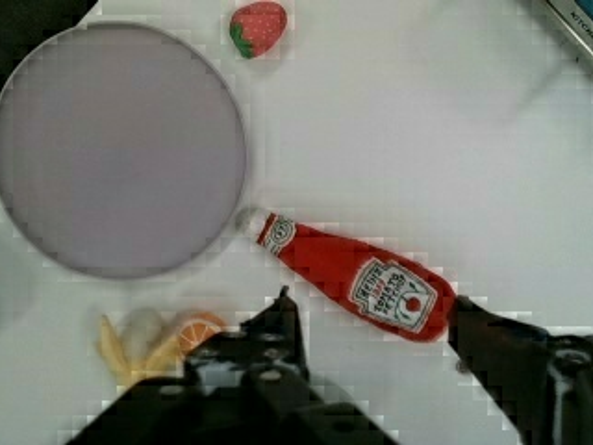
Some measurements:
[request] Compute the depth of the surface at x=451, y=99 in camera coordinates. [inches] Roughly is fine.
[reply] about 23 inches
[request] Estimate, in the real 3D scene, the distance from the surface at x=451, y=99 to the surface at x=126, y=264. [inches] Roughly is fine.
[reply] about 14 inches
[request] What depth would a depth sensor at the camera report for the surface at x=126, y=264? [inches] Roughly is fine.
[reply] about 21 inches
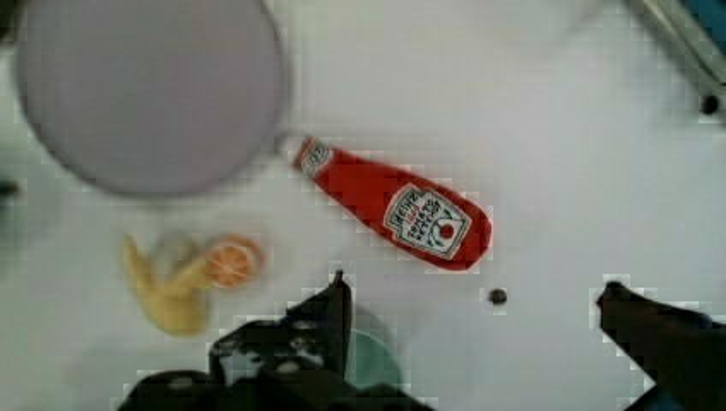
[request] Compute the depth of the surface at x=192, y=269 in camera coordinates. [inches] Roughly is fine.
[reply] about 20 inches
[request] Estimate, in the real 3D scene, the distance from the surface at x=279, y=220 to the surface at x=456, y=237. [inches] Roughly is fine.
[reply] about 7 inches
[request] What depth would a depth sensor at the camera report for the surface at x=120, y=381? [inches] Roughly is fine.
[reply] about 20 inches
